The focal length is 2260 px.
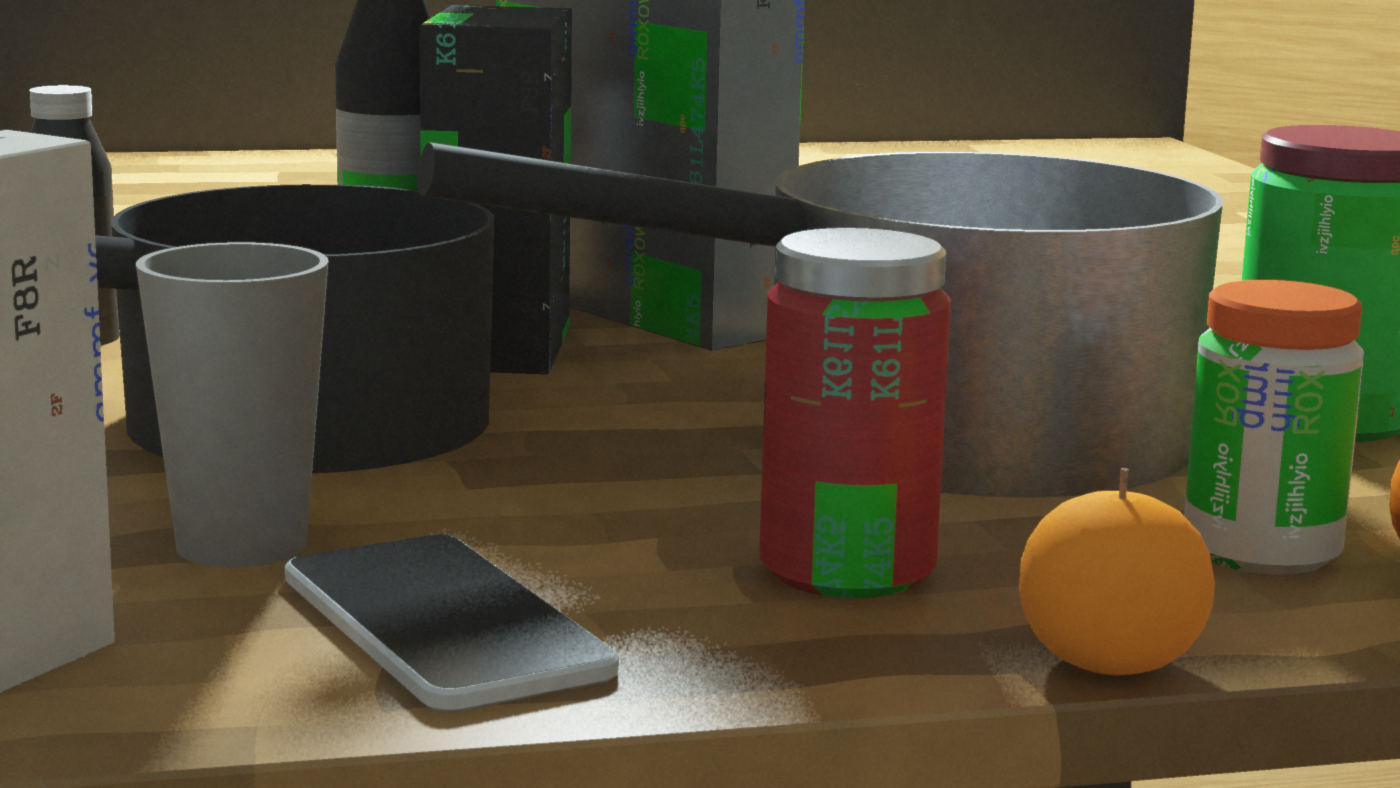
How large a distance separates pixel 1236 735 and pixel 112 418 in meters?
0.540

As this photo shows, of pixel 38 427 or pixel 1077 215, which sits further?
pixel 1077 215

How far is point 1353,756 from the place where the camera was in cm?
77.3

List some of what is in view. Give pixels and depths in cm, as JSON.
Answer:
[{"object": "phone", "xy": [450, 622], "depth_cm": 77.8}, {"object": "jar", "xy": [854, 411], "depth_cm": 80.9}]

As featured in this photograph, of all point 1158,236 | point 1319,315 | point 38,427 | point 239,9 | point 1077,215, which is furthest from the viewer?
point 239,9

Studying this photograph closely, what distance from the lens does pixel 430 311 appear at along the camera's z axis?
0.972 meters

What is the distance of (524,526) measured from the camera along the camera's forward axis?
0.904m

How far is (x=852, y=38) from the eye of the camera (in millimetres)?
1851

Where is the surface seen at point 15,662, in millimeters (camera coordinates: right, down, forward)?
(-222, 87, 734)

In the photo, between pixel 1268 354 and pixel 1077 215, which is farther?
pixel 1077 215

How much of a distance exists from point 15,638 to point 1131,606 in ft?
1.189

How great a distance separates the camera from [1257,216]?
1048mm

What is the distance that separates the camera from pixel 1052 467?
37.54 inches

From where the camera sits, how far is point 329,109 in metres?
1.768

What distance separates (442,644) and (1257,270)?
0.474 m

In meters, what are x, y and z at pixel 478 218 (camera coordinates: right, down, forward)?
(-0.103, -0.082, 1.051)

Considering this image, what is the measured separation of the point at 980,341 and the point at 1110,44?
3.379ft

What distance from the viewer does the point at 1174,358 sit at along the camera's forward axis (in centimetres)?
97.0
